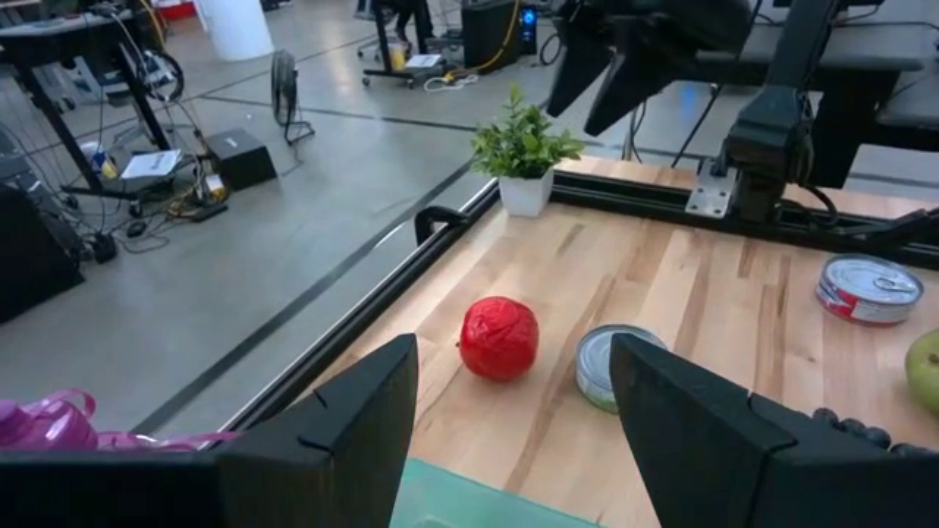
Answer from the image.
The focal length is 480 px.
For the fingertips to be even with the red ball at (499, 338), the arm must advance 28.4 centimeters.
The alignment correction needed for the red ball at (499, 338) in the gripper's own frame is 1.2 centimeters right and 14.9 centimeters down.
